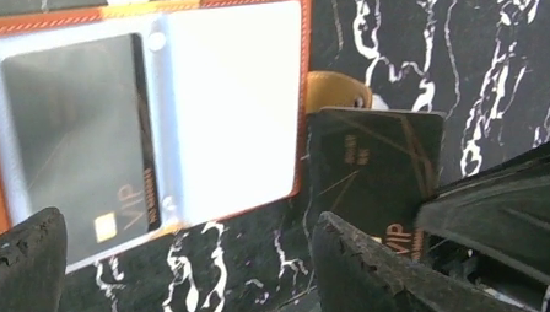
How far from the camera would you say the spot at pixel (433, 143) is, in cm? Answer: about 24.4 cm
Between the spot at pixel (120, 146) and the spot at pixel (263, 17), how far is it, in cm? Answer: about 8.1 cm
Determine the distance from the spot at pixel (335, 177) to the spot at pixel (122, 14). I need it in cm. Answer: about 12.4 cm
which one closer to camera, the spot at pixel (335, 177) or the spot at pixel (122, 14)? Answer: the spot at pixel (122, 14)
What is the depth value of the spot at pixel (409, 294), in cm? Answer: about 8.9 cm
